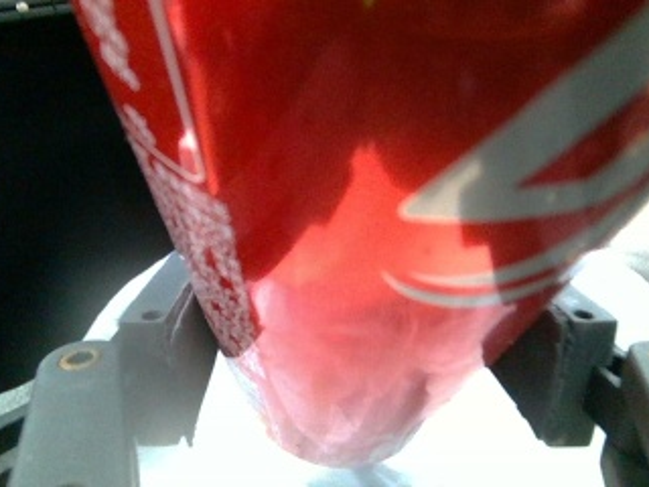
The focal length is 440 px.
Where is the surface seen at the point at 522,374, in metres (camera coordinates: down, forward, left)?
(0.025, 0.084, -0.037)

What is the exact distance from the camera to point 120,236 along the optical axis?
105.9 cm

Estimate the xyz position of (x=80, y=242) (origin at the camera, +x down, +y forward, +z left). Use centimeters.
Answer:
(-0.3, 101.4, 58.0)

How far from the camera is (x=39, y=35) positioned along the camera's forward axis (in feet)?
2.685

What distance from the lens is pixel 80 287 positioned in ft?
3.475

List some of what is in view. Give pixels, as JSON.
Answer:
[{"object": "red can", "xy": [384, 183]}]

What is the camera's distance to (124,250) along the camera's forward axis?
3.532ft

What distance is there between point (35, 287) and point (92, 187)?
0.912 ft

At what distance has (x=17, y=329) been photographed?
1.028m

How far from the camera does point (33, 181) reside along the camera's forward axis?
91.6cm

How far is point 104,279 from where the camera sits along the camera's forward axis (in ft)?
3.552

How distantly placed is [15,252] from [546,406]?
3.748 feet

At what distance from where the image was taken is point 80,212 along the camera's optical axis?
38.85 inches

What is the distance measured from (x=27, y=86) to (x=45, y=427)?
102.2cm
